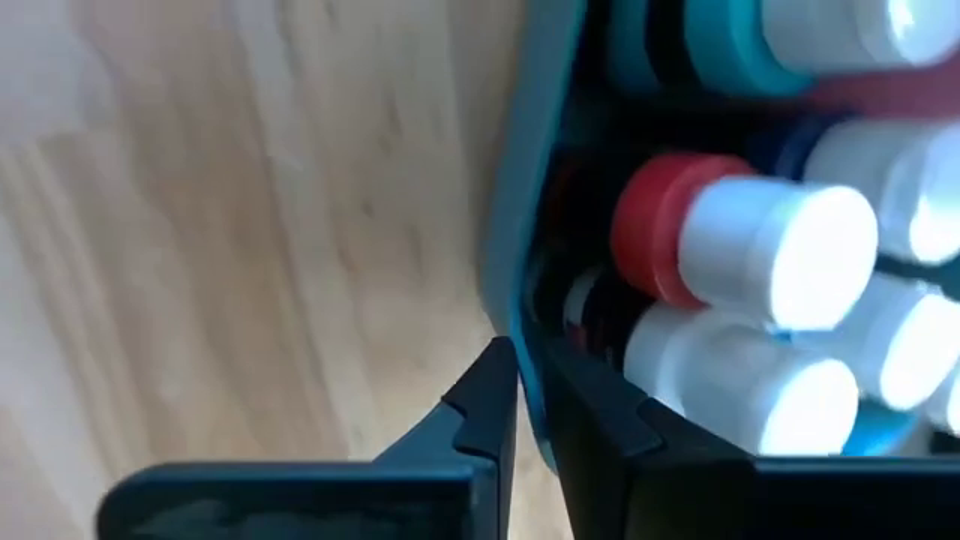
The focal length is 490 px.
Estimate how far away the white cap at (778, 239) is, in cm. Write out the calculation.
Real span ≈ 2.7 cm
Edge pixels: (769, 323), (785, 181)
Span in the image = √((785 - 769)² + (323 - 181)²) = 143 px
Depth = focal length × real span / span in the image = 490 × 2.7 / 143 = 9.3 cm
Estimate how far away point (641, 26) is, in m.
0.112
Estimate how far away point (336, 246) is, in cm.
14.6
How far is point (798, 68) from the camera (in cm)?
10.1
